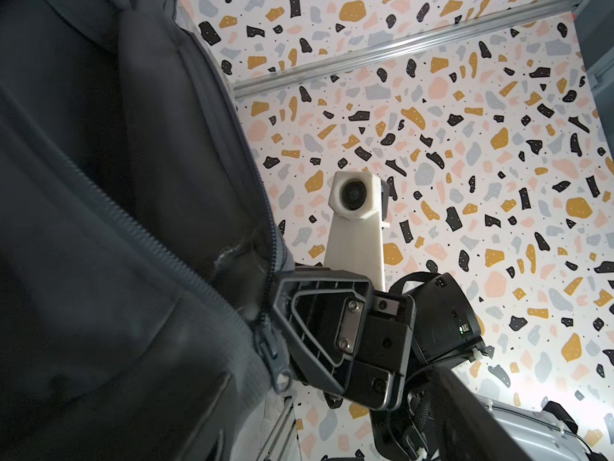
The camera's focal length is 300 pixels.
- So if I just push forward from here, do I pass within 0.53 inches of the zip slider? Return a boolean.
- False
- Still short of the zip slider after the jaws advance 0.6 inches straight ahead? Return a boolean.
- True
